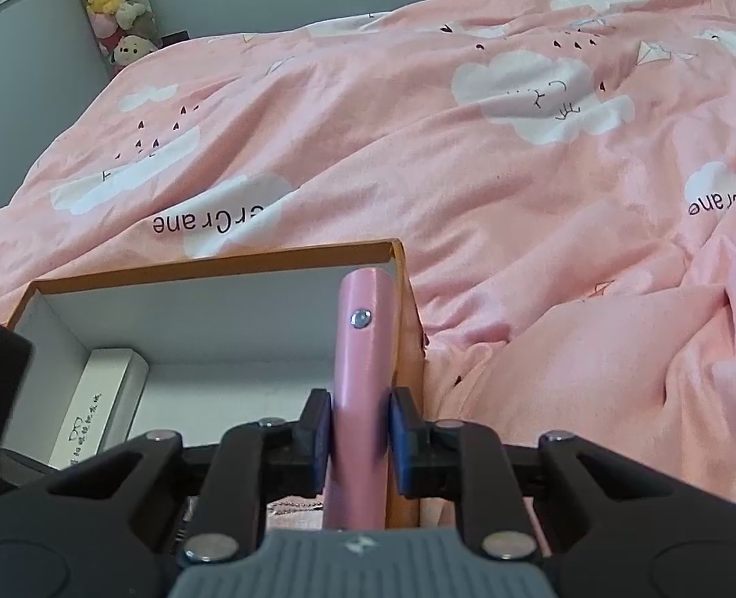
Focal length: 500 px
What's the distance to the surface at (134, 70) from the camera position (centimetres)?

approx. 87.0 cm

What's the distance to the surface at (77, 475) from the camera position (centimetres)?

approx. 6.9 cm

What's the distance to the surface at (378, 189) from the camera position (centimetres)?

approx. 42.3 cm

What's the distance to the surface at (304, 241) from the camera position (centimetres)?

approx. 43.6 cm

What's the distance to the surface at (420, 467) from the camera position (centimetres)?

approx. 9.3 cm

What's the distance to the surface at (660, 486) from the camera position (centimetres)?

approx. 6.6 cm

